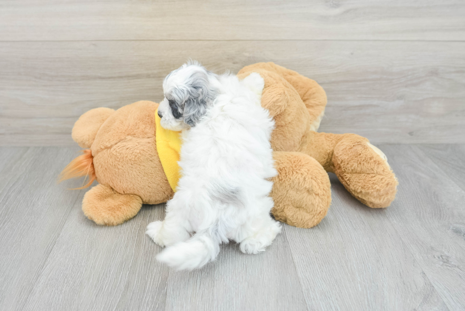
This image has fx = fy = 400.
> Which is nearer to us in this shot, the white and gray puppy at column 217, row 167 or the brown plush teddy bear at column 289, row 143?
the white and gray puppy
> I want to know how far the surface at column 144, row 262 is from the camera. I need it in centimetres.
54.4 centimetres
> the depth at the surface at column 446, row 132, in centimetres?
84.5 centimetres
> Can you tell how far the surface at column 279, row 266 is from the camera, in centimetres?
54.2 centimetres
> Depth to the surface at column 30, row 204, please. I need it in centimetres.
64.9 centimetres
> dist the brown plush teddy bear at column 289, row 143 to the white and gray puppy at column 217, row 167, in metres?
0.169 metres
